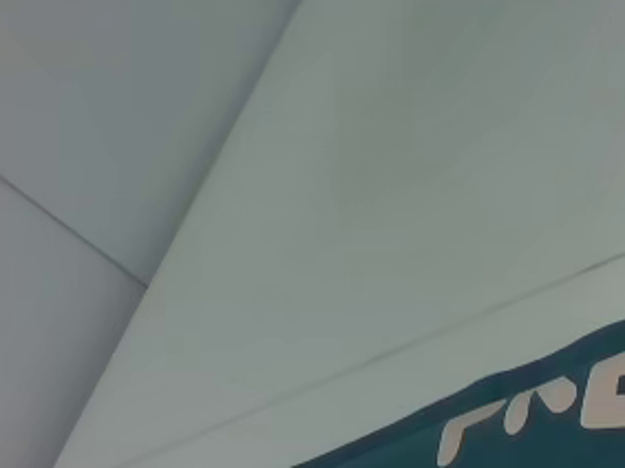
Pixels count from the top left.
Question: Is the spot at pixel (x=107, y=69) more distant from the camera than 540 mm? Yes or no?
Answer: Yes.

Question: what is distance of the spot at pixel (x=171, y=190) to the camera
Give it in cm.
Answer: That's 116.3 cm.

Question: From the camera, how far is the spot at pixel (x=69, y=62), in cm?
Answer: The depth is 113.6 cm.

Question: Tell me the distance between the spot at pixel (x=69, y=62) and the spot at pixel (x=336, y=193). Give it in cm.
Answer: Around 36.7 cm.

